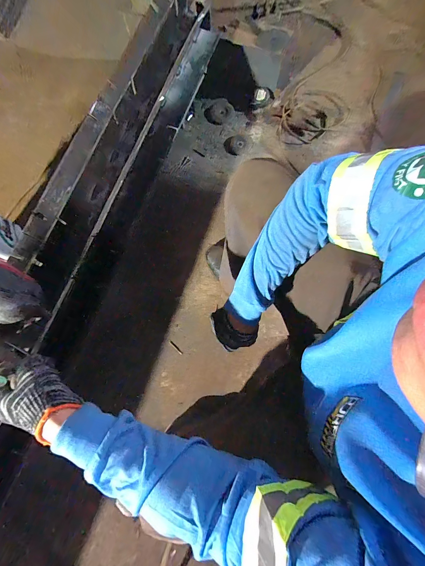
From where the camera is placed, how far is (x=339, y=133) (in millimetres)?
948

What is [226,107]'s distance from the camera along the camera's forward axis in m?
1.002

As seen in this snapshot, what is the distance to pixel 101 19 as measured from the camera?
94.2 centimetres

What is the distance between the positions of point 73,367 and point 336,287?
0.718 m

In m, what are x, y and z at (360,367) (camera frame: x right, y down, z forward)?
(0.178, 0.102, 0.304)

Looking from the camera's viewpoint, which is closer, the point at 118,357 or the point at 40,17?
the point at 118,357

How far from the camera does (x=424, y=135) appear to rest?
1047 mm

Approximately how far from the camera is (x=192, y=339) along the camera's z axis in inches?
32.63

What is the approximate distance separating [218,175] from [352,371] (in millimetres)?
832

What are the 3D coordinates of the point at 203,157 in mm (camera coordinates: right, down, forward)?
(-35, -480, 972)

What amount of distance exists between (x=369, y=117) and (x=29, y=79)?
4.461 ft

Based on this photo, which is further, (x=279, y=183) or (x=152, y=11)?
(x=152, y=11)

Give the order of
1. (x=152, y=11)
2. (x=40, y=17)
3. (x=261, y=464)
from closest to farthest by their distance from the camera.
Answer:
(x=261, y=464) < (x=152, y=11) < (x=40, y=17)

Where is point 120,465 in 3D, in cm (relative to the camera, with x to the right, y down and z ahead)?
(-10.0, 19.9, 27.7)

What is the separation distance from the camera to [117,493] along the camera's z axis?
0.895ft

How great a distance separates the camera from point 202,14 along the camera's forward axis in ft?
2.376

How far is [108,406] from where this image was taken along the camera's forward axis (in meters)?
0.743

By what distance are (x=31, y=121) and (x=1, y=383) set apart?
123.2 centimetres

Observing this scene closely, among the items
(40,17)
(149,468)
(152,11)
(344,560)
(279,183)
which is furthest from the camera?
(40,17)

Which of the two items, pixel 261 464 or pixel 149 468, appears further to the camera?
pixel 261 464

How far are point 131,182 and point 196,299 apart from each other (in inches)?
16.53

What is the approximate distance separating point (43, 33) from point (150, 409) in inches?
69.06

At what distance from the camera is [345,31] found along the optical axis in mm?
1096
